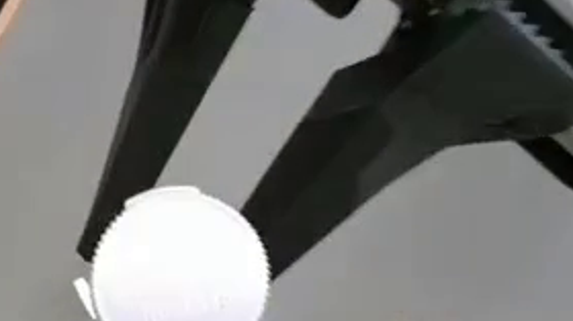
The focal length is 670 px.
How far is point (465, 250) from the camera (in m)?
0.409
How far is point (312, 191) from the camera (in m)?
0.117
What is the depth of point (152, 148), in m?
0.118
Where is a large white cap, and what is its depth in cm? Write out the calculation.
Position in the image: (181, 264)
Opposite edges: (102, 241), (259, 319)
Size in pixels = sqrt((259 - 102)**2 + (319 - 241)**2) = 175 px
Actual size ~ 2.5 cm
Depth = focal length * actual size / size in pixels = 670 * 2.5 / 175 = 9.6 cm
